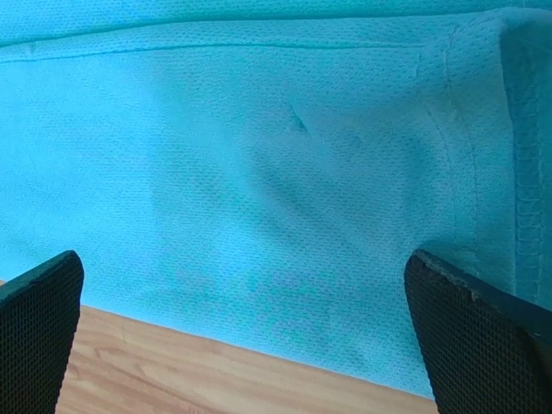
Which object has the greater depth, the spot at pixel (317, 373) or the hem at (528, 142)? the spot at pixel (317, 373)
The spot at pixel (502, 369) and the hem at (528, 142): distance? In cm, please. approx. 5.5 cm
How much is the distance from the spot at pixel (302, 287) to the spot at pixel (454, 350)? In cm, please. approx. 6.3 cm
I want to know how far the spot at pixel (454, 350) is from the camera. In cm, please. approx. 11.6 cm
